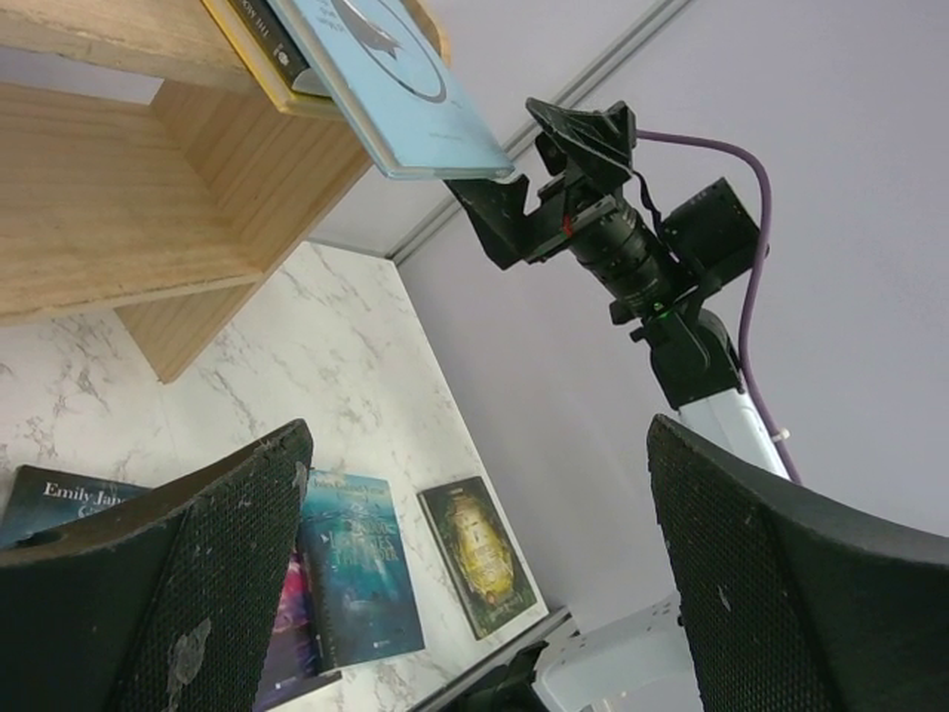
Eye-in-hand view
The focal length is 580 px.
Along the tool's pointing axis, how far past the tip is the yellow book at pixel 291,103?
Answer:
Around 8.3in
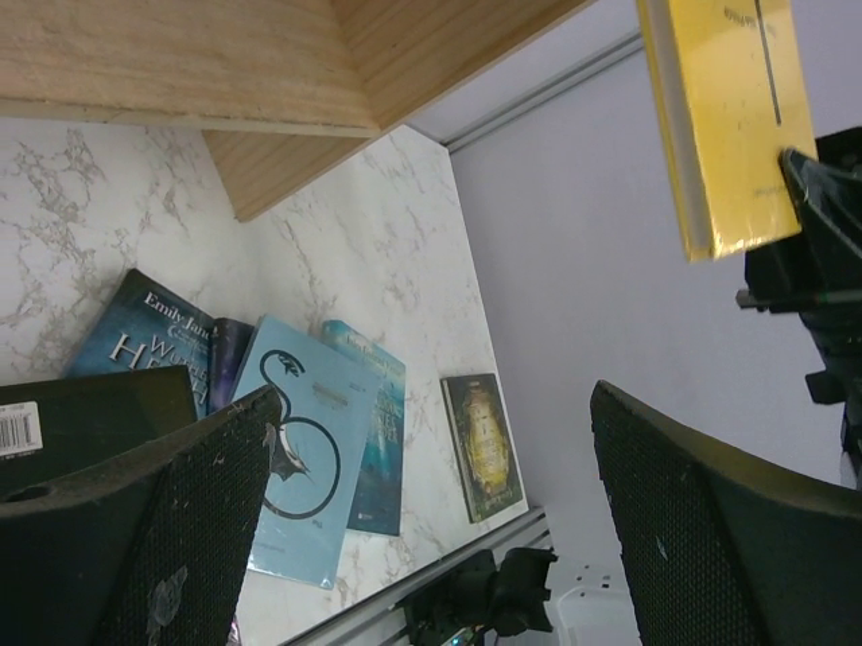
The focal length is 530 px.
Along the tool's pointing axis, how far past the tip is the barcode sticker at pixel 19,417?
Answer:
Around 3.5in
